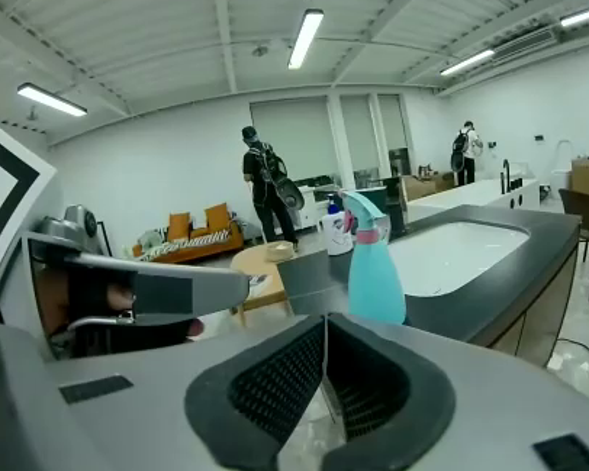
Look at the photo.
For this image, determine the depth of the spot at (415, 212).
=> 1.79m.
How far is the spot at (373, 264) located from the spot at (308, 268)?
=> 0.31m.
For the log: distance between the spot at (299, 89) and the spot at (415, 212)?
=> 3.32m.
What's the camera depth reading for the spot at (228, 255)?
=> 3.41m.
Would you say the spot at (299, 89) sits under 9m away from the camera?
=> Yes.
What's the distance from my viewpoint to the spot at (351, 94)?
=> 3.86m.
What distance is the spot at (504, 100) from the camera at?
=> 2.57m.
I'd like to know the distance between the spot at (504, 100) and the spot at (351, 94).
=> 3.18m.
